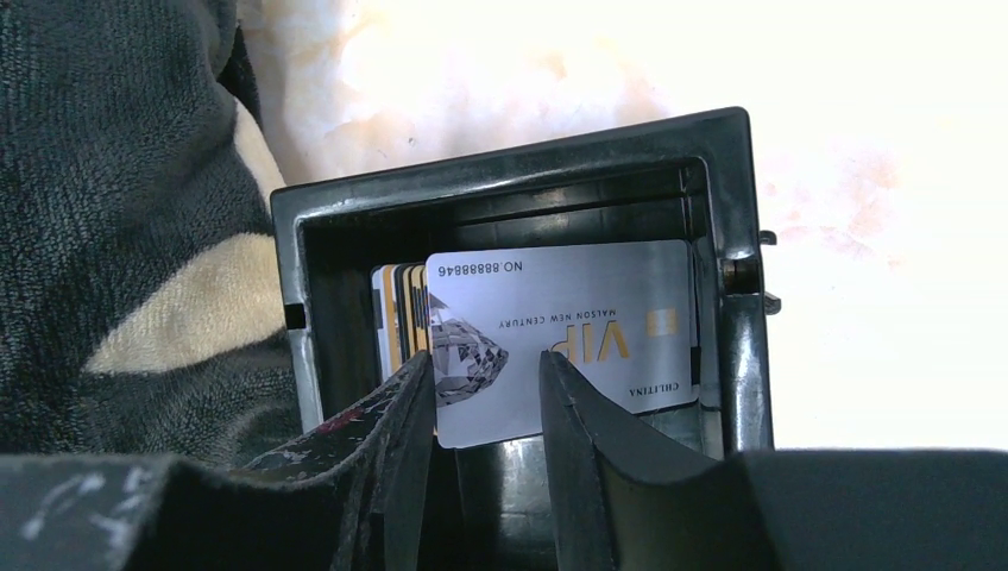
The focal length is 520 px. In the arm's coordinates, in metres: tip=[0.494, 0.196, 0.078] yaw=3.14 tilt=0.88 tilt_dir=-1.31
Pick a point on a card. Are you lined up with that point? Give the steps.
Card: pixel (590, 302)
Spot straight below the gripper: (490, 359)
Gap right in the picture ~ 0.029 m
Gap up in the picture ~ 0.017 m
Picture right, in the arm's axes = (cos(yaw), sin(yaw)) = (cos(3.14), sin(3.14)) = (-1.000, 0.002)
Picture up, in the arm's axes = (-sin(yaw), cos(yaw)) = (-0.002, -1.000)
Move = gap right * picture right + gap up * picture up = 0.029 * (-1.000, 0.002) + 0.017 * (-0.002, -1.000) = (-0.029, -0.017) m
Goal = tip + move = (0.494, 0.196) + (-0.029, -0.017) = (0.465, 0.179) m
Distance to move = sqrt((-0.029)**2 + (-0.017)**2) = 0.034 m
Lined up (within 0.02 m)? 0.034 >= 0.02, so no
